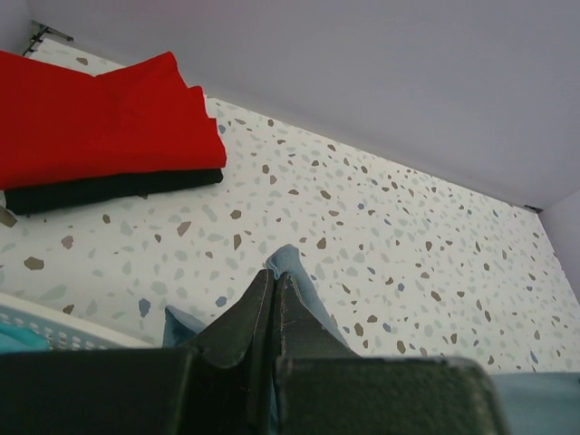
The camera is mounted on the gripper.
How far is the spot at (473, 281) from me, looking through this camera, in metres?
~0.648 m.
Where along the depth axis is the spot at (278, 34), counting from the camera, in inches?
~22.6 in.
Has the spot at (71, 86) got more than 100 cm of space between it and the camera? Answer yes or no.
No.
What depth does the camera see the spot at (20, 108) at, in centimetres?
~39.9 cm.
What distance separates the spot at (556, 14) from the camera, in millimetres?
~540 mm.
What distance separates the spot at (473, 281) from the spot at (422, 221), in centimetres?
~14.2 cm.
